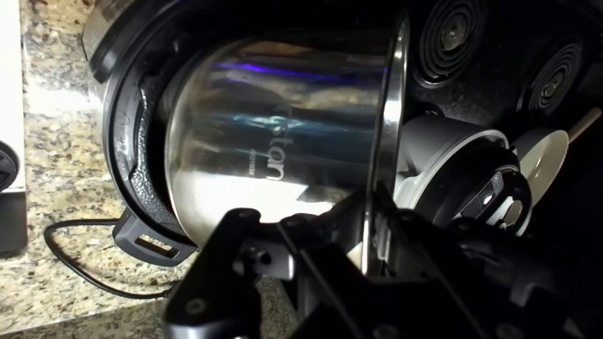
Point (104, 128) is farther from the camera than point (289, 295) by 0.105 m.
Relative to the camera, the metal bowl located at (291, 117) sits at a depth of 0.165 m.
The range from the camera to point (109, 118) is 0.220 m.
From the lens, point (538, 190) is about 0.975 m away.
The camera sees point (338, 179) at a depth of 0.161 m.
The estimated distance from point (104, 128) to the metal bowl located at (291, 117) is 0.137 m.
